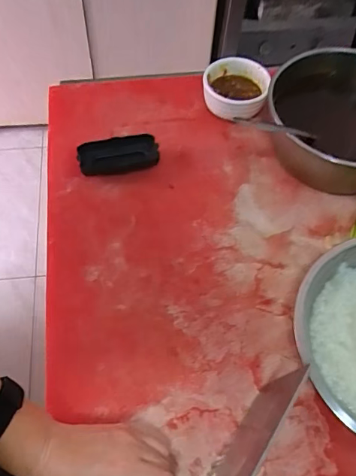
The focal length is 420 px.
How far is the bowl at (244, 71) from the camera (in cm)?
64.2
